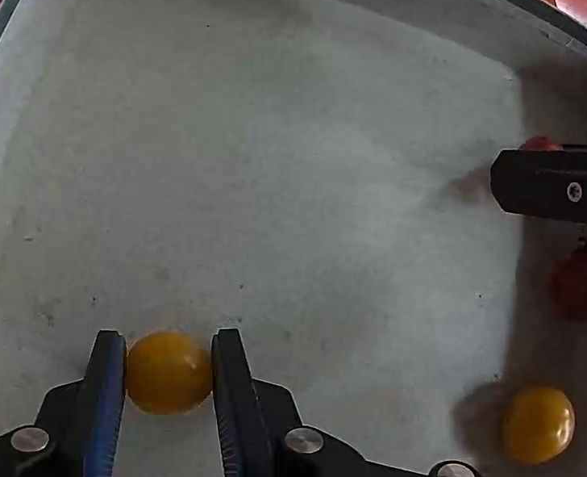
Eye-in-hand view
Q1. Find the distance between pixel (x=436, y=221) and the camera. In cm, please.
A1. 15.2 cm

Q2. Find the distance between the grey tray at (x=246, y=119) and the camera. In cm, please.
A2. 14.5 cm

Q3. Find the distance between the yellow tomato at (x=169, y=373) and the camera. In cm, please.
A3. 10.7 cm

